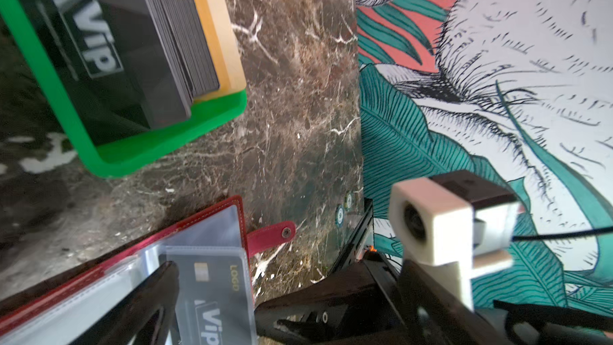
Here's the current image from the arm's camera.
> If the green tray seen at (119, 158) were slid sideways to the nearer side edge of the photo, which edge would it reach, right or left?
Left.
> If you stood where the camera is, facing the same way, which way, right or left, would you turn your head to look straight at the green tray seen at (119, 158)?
Left.
